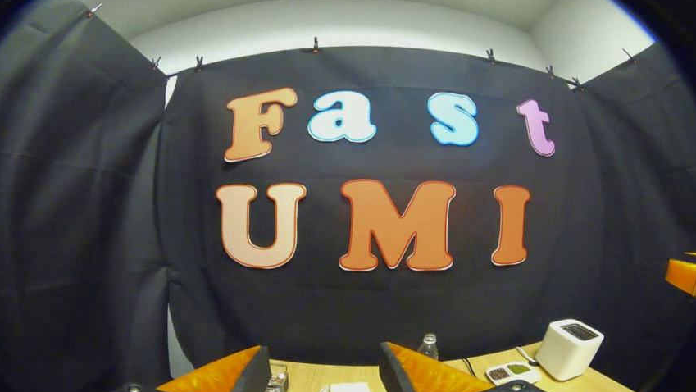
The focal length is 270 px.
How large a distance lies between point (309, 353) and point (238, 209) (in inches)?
24.02

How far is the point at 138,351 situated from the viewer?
1.690ft

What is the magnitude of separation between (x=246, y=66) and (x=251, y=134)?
0.356 m

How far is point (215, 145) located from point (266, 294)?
2.024 ft

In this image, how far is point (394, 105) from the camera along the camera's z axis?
0.812 metres

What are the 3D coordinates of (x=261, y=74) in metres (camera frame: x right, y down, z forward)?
(-0.311, -0.530, 0.853)

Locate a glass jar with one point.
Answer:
(275, 384)

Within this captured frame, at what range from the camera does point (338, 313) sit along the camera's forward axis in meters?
0.753

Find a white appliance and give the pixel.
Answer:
(569,348)

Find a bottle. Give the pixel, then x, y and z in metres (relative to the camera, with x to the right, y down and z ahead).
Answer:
(428, 346), at (0.199, 0.393, 0.499)

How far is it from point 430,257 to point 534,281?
1.452ft

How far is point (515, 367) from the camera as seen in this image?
0.489 metres

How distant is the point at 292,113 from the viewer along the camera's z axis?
2.719 feet

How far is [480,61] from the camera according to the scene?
2.703ft

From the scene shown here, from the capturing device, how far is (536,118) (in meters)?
0.777

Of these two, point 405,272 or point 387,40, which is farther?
point 387,40

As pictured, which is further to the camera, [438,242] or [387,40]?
[387,40]

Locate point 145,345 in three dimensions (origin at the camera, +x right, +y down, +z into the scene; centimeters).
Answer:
(-68.4, 56.8, 54.4)

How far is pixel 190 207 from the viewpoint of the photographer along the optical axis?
0.831 metres
